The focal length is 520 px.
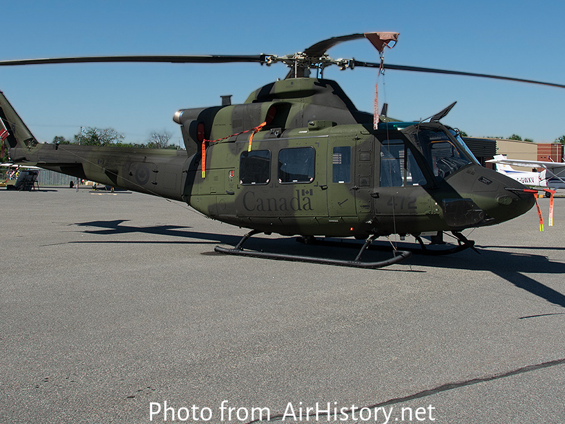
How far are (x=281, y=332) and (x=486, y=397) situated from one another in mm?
2060

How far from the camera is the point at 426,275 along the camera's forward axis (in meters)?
8.13

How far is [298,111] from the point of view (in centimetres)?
969

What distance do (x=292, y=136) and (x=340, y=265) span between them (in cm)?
250

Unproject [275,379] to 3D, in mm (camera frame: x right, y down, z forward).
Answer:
(-49, 1240, 3898)

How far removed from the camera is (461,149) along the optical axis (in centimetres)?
845

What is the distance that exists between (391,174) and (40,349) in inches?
230

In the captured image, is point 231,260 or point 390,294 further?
point 231,260

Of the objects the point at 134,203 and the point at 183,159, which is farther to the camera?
the point at 134,203

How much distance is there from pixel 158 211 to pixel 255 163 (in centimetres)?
1120

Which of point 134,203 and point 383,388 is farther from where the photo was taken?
point 134,203

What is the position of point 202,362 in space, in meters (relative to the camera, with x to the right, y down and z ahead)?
(-0.65, 1.22, 4.28)

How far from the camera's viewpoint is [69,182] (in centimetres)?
6208

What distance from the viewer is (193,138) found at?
10.6 metres

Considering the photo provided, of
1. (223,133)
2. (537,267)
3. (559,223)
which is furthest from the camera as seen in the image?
(559,223)

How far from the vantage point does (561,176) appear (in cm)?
4423

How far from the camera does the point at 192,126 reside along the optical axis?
10.6 metres

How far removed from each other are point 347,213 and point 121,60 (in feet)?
14.3

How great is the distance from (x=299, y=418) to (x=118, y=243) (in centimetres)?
894

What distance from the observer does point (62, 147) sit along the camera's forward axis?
12.9 metres

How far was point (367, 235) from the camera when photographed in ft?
30.1

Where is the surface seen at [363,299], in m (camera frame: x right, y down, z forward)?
(1.01, 1.09, 6.52)

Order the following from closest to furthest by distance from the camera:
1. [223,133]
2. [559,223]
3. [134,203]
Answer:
[223,133]
[559,223]
[134,203]
